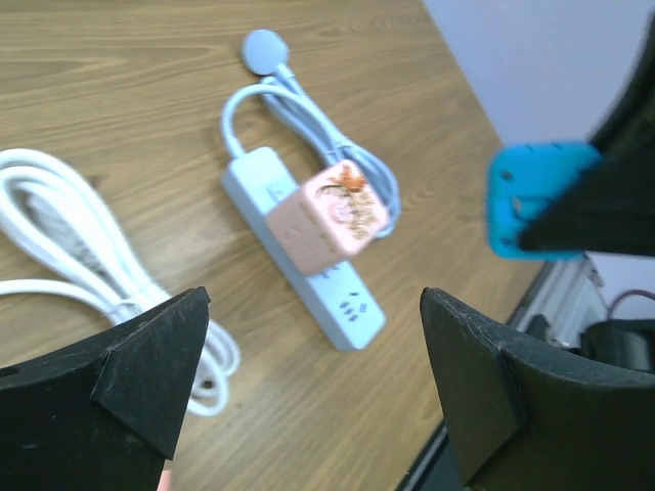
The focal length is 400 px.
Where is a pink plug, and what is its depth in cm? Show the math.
Pixel: (335, 214)
Edge pixels: (285, 249), (371, 190)
Size in pixels = sqrt((371 - 285)**2 + (249 - 190)**2) = 104 px
True size ~ 7.2 cm
Depth = focal length * true size / size in pixels = 400 * 7.2 / 104 = 27.7 cm
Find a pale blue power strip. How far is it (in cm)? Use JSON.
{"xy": [258, 181], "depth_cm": 29.9}
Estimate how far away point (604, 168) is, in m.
0.18
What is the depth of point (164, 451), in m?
0.11
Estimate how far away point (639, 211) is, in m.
0.18
